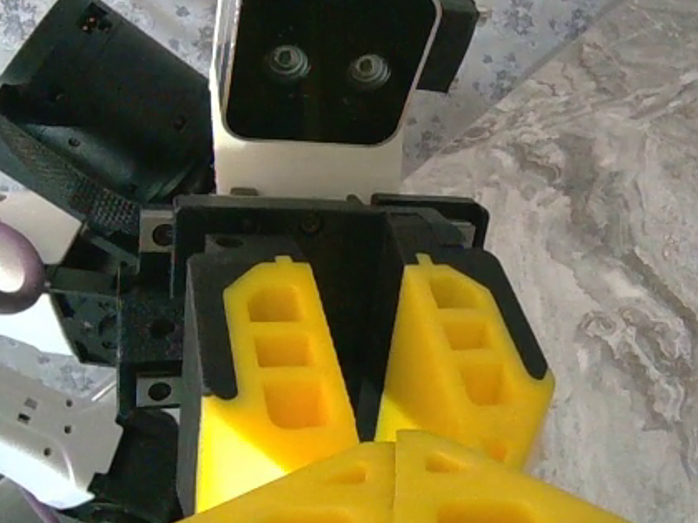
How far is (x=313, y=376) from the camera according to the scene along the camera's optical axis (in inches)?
4.66

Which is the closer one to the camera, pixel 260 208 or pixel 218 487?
pixel 218 487

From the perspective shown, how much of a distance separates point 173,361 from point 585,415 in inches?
13.29

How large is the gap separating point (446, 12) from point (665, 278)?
380 millimetres

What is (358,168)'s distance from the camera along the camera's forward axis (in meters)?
0.175

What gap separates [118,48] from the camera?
0.210 meters

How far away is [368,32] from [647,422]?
1.162 feet

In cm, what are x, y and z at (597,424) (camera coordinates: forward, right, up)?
(42.3, 16.3, -10.7)

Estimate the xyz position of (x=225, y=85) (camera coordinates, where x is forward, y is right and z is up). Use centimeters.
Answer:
(15.0, -2.9, 4.1)

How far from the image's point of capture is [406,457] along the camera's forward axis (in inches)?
3.32

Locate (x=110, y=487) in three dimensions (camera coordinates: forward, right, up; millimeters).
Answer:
(458, -161, -153)

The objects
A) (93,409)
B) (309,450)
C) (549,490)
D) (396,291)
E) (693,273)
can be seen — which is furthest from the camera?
(93,409)

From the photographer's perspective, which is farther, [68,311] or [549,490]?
[68,311]

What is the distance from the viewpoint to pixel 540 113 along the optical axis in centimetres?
64.6

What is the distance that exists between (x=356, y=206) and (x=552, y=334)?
361mm

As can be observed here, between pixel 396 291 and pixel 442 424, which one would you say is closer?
pixel 442 424

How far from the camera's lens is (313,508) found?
0.241ft

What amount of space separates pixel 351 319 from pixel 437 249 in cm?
3.2

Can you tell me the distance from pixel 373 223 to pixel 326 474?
0.091 metres

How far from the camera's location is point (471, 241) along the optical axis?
18.9cm

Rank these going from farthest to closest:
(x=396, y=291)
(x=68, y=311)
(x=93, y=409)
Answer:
1. (x=93, y=409)
2. (x=68, y=311)
3. (x=396, y=291)

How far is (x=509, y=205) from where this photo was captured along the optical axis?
23.47 inches

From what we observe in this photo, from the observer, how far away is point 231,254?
14.1 centimetres
